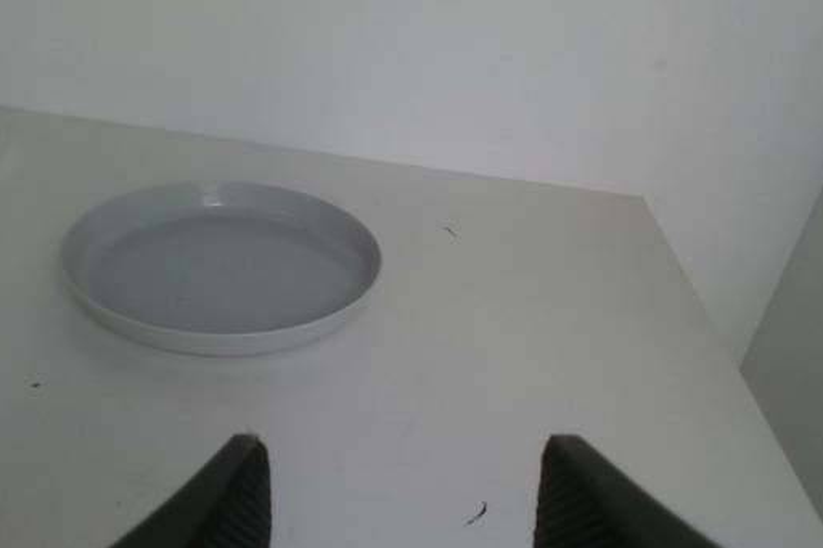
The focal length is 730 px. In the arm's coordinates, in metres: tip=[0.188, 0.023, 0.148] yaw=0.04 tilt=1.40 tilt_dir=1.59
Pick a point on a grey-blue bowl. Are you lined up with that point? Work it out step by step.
Grey-blue bowl: pixel (222, 264)
Where the gripper would land if it went straight down: below the picture
Error right in the picture ≈ -0.086 m
Error up in the picture ≈ 0.309 m
Picture right, in the arm's axes = (cos(yaw), sin(yaw)) = (cos(0.04), sin(0.04)) = (0.999, 0.040)
Picture up, in the arm's axes = (-sin(yaw), cos(yaw)) = (-0.040, 0.999)
Move = error right × picture right + error up × picture up = -0.086 × (0.999, 0.040) + 0.309 × (-0.040, 0.999) = (-0.098, 0.305) m
New position = tip + move = (0.188, 0.023) + (-0.098, 0.305) = (0.090, 0.328) m
Length of the move = √((-0.098)² + 0.305²) = 0.320 m
Lined up (within 0.02 m)? 0.320 ≥ 0.02, so no
